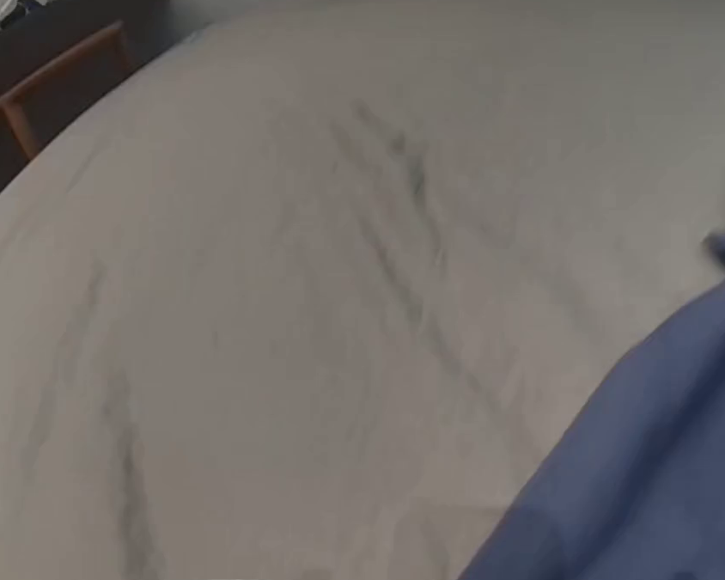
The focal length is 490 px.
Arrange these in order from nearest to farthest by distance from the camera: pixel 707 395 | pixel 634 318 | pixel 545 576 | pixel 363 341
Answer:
pixel 545 576 < pixel 707 395 < pixel 634 318 < pixel 363 341

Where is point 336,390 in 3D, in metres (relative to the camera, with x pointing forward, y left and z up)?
(0.200, 0.012, -0.041)

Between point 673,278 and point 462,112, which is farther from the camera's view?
point 462,112

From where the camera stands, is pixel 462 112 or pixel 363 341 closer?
pixel 363 341

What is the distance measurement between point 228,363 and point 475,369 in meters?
0.117

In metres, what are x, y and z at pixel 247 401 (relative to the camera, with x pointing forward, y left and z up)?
(0.210, 0.052, -0.047)

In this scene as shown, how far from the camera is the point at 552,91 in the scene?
36.3cm

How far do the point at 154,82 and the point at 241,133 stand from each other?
1.531ft

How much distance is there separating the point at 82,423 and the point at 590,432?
0.810 ft

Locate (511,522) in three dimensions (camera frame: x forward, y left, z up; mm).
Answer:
(133, -44, -72)

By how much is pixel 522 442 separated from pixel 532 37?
0.485m

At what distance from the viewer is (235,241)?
0.999 ft

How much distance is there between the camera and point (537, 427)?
161 millimetres

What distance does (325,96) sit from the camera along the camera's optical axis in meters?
0.452

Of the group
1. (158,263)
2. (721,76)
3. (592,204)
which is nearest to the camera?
(592,204)

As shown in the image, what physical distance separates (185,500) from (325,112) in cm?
33.6

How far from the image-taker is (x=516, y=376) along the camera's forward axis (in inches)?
7.07

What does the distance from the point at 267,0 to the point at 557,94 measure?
106.4 centimetres

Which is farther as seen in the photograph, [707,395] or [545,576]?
[707,395]

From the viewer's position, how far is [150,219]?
0.368m

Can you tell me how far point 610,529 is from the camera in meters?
0.123

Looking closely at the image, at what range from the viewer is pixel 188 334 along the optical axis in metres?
0.254

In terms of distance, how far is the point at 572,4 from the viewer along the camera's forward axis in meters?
0.584
